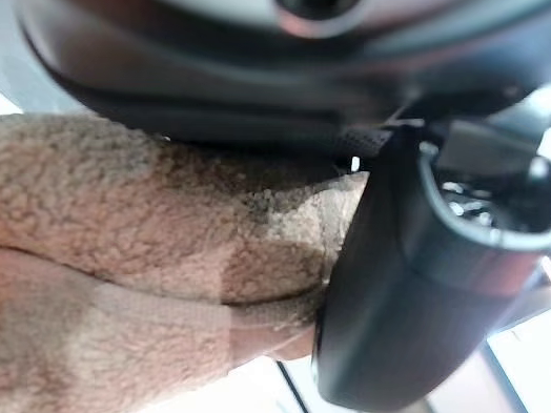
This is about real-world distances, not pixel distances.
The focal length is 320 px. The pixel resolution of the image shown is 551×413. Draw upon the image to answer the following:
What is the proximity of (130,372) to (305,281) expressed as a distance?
48 millimetres

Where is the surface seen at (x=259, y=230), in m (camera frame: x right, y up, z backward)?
(-0.003, -0.005, -0.071)

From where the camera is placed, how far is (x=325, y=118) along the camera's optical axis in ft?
0.207

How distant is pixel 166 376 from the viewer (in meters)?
0.080

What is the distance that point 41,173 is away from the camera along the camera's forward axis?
70mm

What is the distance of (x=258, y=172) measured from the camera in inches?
2.95

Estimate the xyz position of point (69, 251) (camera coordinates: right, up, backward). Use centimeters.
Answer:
(-4.4, -1.0, -7.4)

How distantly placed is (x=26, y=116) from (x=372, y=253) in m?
0.077

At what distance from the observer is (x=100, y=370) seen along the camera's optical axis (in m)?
0.078

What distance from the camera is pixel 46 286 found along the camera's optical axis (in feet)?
0.250

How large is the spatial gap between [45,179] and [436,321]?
82 mm

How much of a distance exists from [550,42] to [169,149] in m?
0.071

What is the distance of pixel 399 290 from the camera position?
5.7 cm

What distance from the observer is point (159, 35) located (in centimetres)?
5.2

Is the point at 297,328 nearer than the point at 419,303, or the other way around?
the point at 419,303

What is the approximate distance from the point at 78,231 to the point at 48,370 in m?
0.034

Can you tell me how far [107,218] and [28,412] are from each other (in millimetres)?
49

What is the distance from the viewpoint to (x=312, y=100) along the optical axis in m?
0.060

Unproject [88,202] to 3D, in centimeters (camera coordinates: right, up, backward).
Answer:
(-3.8, 0.1, -7.1)
